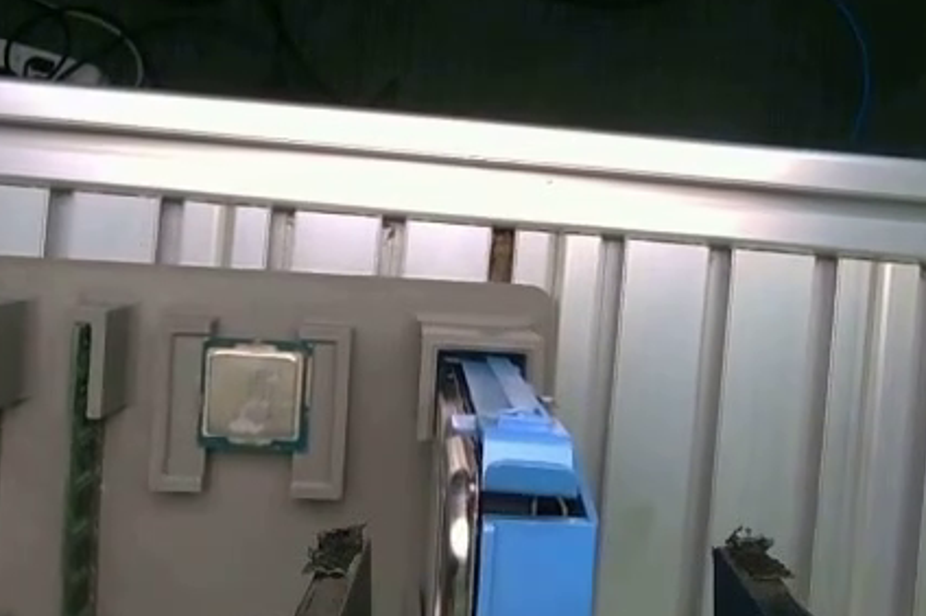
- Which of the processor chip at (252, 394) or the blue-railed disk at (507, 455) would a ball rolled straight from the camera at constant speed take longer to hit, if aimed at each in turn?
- The processor chip.
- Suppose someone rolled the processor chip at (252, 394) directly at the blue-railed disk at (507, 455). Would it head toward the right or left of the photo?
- Right.
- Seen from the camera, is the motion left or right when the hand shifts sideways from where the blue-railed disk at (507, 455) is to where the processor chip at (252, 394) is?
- Left.
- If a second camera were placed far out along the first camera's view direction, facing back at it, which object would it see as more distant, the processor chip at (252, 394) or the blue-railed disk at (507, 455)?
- The blue-railed disk.
